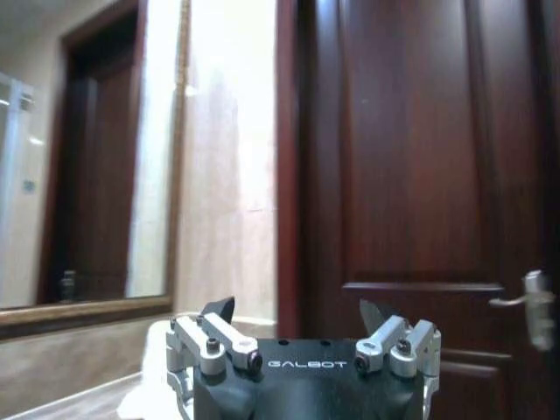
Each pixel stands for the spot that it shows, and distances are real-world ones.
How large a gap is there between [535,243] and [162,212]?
46.87 inches

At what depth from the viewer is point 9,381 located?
1.875 feet

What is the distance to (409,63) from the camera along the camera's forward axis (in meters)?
0.89

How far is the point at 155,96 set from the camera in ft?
3.98

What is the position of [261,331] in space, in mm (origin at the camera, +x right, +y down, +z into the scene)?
(-73, 279, 900)

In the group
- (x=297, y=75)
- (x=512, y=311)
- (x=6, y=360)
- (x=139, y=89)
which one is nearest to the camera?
(x=6, y=360)

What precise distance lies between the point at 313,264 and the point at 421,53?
601 millimetres

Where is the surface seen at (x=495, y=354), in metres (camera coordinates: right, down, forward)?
(0.540, 0.270, 0.720)

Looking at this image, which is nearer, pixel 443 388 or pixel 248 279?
pixel 443 388

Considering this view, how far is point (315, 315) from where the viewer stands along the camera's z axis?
923 millimetres

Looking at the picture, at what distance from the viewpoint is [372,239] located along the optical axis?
0.89 meters

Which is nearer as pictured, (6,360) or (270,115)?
(6,360)

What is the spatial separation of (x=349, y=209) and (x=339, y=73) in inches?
14.17

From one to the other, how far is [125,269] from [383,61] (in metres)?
1.13

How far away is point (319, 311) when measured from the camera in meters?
0.92

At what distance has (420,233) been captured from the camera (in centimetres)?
83.6

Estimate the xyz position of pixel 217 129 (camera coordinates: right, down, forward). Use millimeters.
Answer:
(-258, -245, 1099)

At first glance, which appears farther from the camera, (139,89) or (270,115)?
(139,89)

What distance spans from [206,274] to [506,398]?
919 mm

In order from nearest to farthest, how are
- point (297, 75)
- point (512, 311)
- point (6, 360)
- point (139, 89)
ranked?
point (6, 360)
point (512, 311)
point (297, 75)
point (139, 89)

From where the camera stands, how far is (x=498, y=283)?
2.418ft

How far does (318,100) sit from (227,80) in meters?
0.37

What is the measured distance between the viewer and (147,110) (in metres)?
1.22
